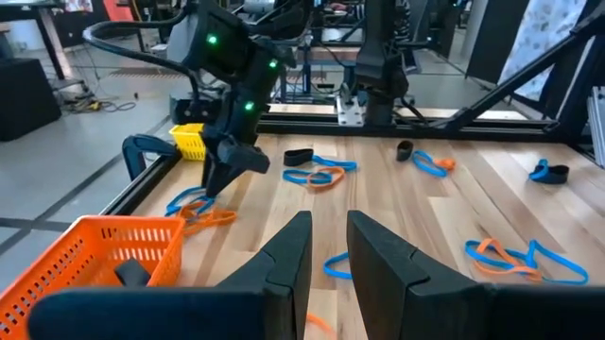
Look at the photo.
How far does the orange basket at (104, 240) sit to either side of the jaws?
left: 0.223 meters
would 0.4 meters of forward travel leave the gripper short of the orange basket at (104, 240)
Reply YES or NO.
NO
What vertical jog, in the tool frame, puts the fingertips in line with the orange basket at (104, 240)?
down: 0.122 meters
